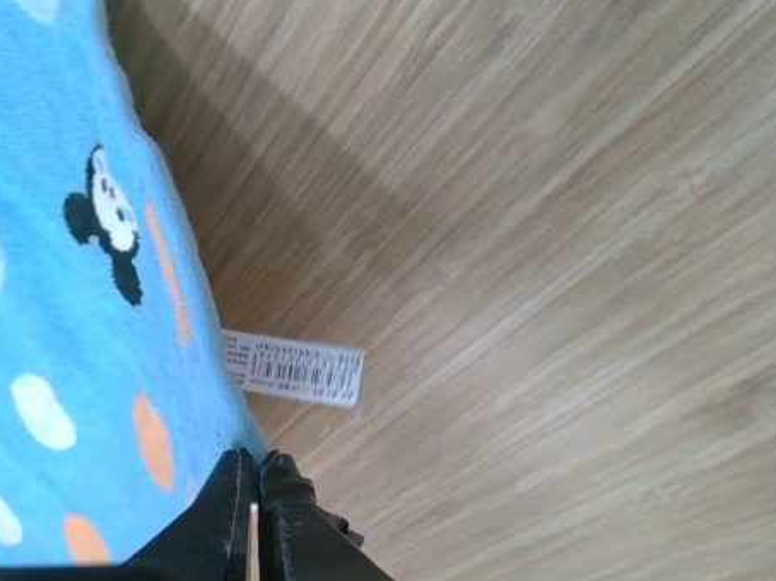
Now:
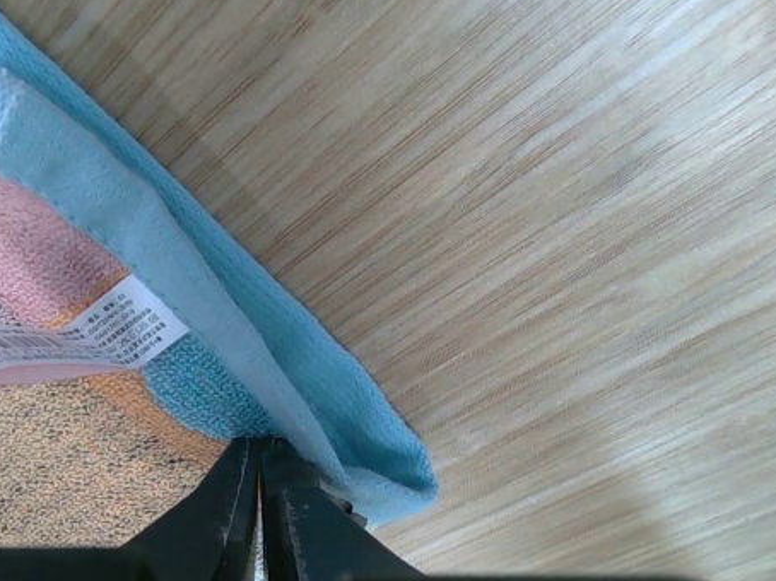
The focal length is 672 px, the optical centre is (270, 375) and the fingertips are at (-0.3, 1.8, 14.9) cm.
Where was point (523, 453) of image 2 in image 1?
[488, 278]
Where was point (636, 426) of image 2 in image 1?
[566, 245]
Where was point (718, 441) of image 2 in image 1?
[636, 255]
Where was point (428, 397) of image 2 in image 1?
[410, 236]
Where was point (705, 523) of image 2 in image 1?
[649, 339]
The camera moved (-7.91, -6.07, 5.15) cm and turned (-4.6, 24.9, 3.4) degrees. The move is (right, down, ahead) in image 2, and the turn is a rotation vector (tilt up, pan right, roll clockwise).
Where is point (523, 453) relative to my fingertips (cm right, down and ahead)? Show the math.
Match in image 1: (488, 278)
Lens distortion: small
Without the rotation = (488, 278) rotated by (4.6, -24.9, -3.4) degrees = (182, 223)
Disparity in x = 182 - 523 = -341 px
Pixels from centre = 182 - 270 = -88 px
Depth = (focal length * move right - pixels from centre * move ahead) / disparity = (672 * (-7.91) - (-88) * 5.15) / (-341) = (-5315.52 - (-453.2)) / (-341) = -4862.32 / (-341) = 14.3 cm
Right of the camera = (x - centre x) * depth / focal length = (523 - 270) * 14.3 / 672 = 5.4 cm
Down from the camera = (y - centre y) * depth / focal length = (453 - 375) * 14.3 / 672 = 1.7 cm
Offset = (right, down, depth) - fingertips = (5.4, 1.7, 14.3) - (-0.3, 1.8, 14.9) = (5.7, -0.1, -0.6) cm
Is that point where the fingertips would close? no
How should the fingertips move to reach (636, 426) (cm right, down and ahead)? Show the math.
Match in image 1: (566, 245)
Lens distortion: small
Without the rotation = (566, 245) rotated by (4.6, -24.9, -3.4) degrees = (250, 193)
Disparity in x = 250 - 636 = -386 px
Pixels from centre = 250 - 270 = -20 px
Depth = (focal length * move right - pixels from centre * move ahead) / disparity = (672 * (-7.91) - (-20) * 5.15) / (-386) = (-5315.52 - (-103)) / (-386) = -5212.52 / (-386) = 13.5 cm
Right of the camera = (x - centre x) * depth / focal length = (636 - 270) * 13.5 / 672 = 7.4 cm
Down from the camera = (y - centre y) * depth / focal length = (426 - 375) * 13.5 / 672 = 1.0 cm
Offset = (right, down, depth) - fingertips = (7.4, 1.0, 13.5) - (-0.3, 1.8, 14.9) = (7.7, -0.8, -1.4) cm
Is that point where the fingertips would close? no
